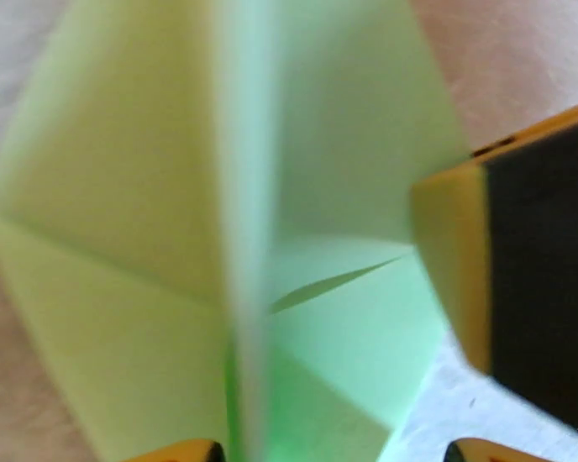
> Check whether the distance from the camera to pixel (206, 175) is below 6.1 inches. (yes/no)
yes
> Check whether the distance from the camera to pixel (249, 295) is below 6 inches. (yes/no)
yes
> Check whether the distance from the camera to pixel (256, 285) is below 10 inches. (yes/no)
yes
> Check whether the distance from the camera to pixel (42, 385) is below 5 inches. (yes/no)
yes
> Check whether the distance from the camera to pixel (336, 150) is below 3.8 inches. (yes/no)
no
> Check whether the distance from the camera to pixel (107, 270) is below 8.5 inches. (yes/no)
yes
